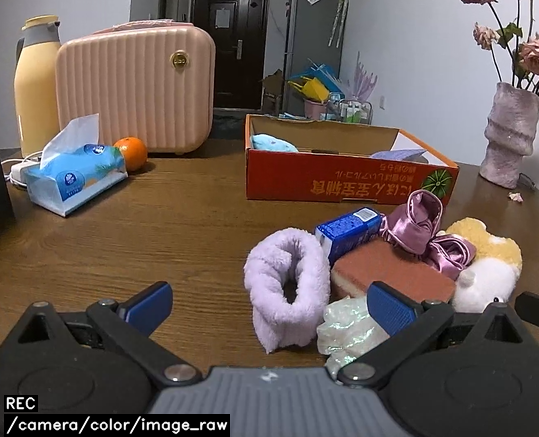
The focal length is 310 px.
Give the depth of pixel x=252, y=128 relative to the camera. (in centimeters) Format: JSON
{"value_cm": 58.8}

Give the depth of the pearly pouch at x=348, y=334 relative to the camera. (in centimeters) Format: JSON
{"value_cm": 17.2}

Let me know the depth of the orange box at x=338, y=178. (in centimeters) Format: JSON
{"value_cm": 40.7}

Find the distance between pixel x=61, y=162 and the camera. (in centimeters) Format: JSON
{"value_cm": 34.0}

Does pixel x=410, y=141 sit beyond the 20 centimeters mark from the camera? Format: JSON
{"value": true}

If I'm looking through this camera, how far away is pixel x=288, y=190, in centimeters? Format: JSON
{"value_cm": 41.3}

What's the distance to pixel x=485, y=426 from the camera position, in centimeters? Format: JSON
{"value_cm": 3.5}

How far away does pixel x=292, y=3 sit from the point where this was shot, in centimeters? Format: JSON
{"value_cm": 246.7}

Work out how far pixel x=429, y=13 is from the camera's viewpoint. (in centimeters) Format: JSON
{"value_cm": 112.9}

